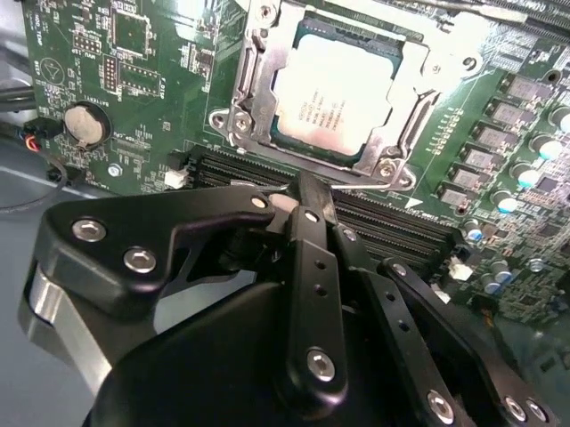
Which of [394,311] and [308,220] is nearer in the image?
[394,311]

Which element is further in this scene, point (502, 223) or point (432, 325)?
point (502, 223)

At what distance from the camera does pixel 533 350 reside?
7.39 inches

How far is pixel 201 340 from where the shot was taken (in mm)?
65

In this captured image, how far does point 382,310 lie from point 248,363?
0.123 feet

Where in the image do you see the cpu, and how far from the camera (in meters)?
(330, 98), 0.148 meters

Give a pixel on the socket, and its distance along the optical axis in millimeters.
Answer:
(253,108), 157 millimeters

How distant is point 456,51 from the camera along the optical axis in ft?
0.45

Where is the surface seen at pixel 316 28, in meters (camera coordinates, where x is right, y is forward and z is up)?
(0.013, 0.136, 0.072)

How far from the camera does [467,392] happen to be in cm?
8.6

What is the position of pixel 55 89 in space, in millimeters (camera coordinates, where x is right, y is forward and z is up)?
(-115, 176, 62)

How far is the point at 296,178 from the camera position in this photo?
0.15 m

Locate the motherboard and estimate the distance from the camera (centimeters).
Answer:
(142, 54), 15.9 centimeters

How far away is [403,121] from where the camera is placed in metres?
0.15

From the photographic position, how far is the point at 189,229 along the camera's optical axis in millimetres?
86

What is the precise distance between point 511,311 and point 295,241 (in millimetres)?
175

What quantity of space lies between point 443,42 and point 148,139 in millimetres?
143

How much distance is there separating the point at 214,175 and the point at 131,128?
4.9cm

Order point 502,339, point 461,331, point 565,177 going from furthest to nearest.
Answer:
point 502,339
point 565,177
point 461,331

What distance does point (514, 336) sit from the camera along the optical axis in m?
0.20
